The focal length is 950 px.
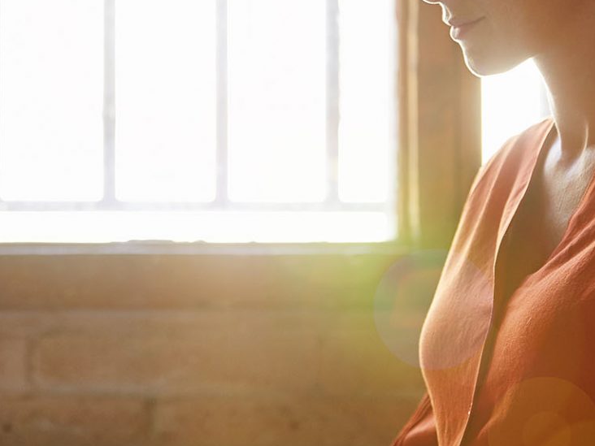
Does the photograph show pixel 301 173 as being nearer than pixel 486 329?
No

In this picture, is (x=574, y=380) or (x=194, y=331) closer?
(x=574, y=380)

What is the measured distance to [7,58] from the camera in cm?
182

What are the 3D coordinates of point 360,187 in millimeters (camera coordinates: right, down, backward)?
(126, -73, -1926)

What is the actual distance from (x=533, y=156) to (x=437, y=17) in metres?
0.68

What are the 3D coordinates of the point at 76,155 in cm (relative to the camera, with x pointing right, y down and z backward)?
(-44, -13, -187)

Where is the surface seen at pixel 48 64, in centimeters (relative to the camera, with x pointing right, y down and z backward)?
(-49, -31, -184)

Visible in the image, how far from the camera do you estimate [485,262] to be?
113 centimetres

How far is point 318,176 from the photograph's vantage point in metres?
1.92

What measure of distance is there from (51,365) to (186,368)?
24 centimetres

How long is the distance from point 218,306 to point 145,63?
20.0 inches

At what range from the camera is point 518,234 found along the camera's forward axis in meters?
1.10

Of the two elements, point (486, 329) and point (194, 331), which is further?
point (194, 331)

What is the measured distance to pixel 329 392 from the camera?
5.79 ft

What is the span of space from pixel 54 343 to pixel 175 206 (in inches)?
14.5

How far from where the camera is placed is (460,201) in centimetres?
182

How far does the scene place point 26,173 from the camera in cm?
185

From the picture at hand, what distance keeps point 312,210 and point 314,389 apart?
0.37 metres

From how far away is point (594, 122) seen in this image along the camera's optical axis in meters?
1.07

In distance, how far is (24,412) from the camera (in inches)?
67.0

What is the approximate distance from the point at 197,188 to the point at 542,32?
99 centimetres
